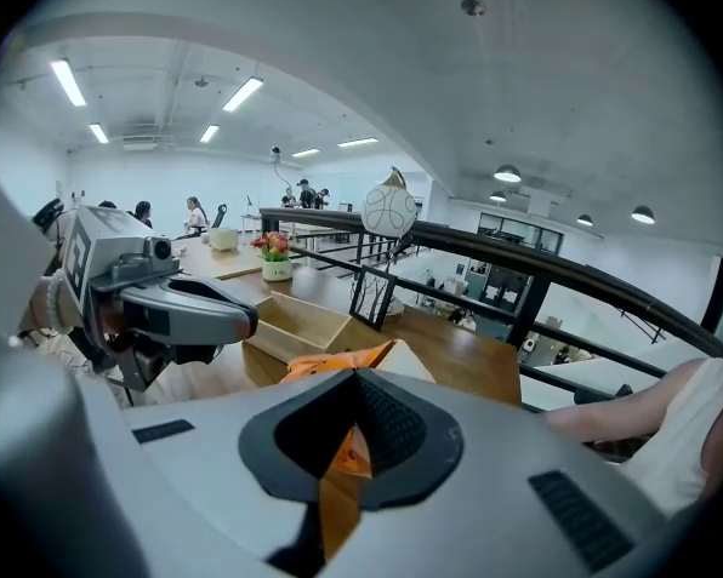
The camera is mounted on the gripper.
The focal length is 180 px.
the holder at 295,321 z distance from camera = 44 centimetres.
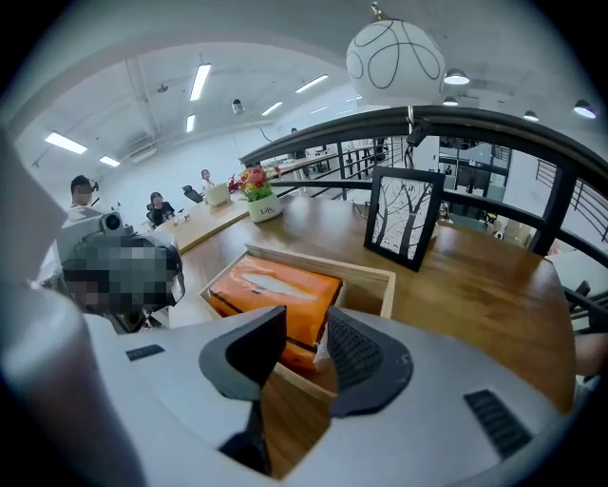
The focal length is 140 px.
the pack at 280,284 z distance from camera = 15 centimetres.
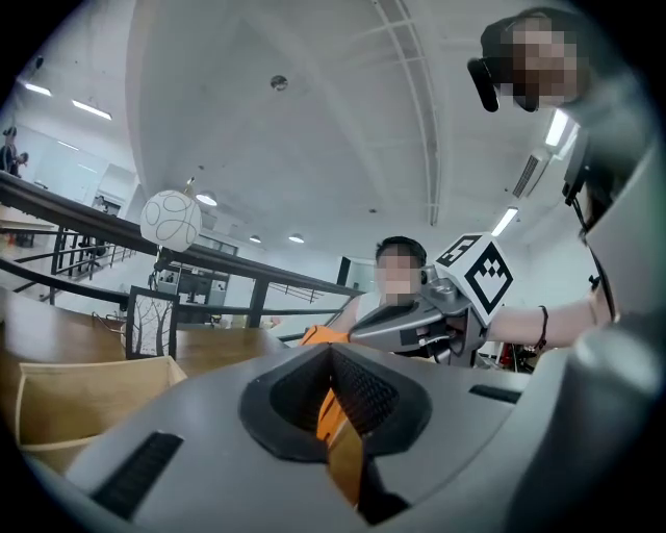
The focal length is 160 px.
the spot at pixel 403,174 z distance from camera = 275 centimetres.
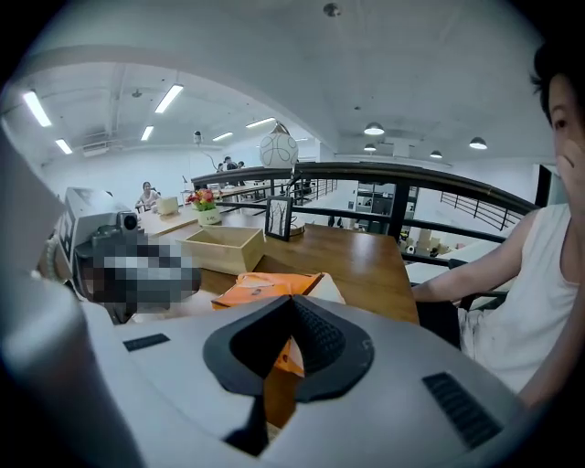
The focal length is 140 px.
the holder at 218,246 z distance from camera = 28 centimetres.
